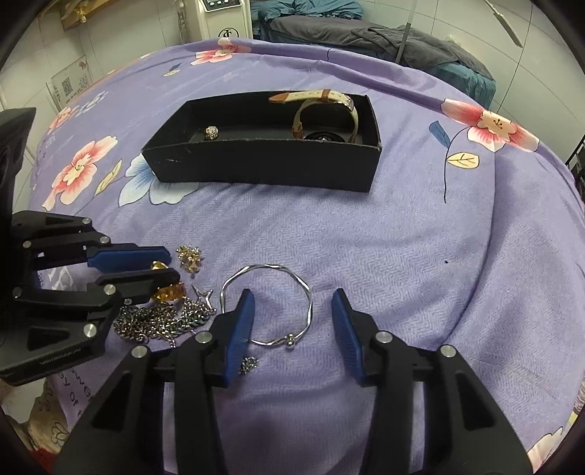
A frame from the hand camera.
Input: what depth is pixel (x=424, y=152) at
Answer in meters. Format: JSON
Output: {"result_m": 0.18}
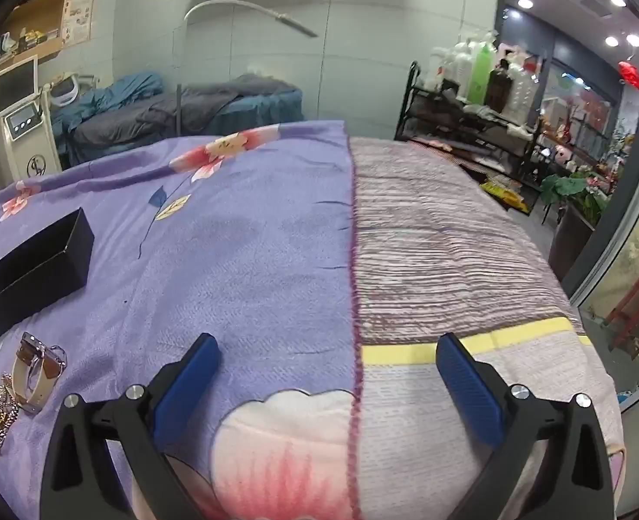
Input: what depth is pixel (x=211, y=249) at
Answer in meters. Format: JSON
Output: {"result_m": 0.16}
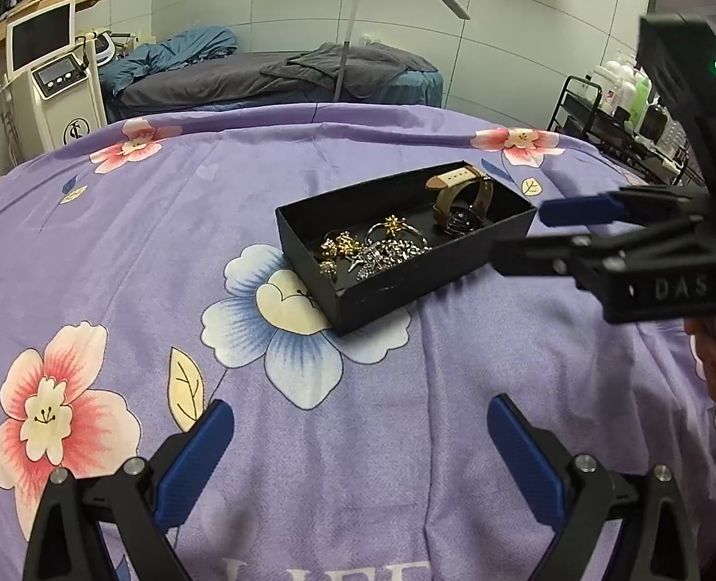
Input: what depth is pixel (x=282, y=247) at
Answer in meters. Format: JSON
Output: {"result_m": 0.24}
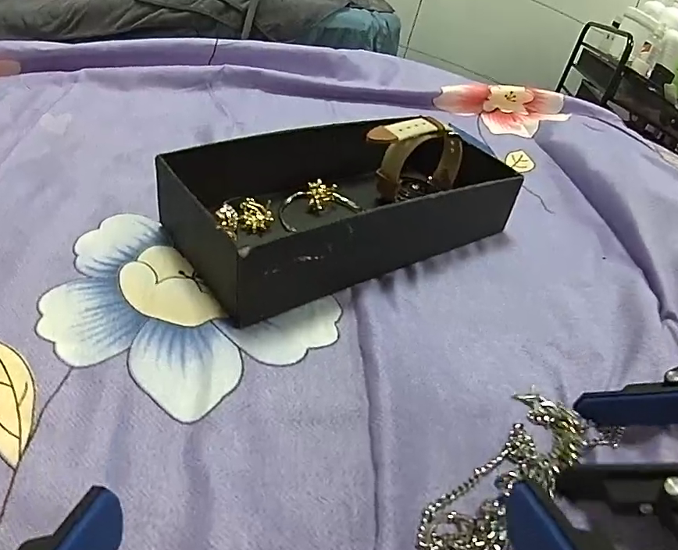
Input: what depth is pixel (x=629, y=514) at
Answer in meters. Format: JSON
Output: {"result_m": 0.13}
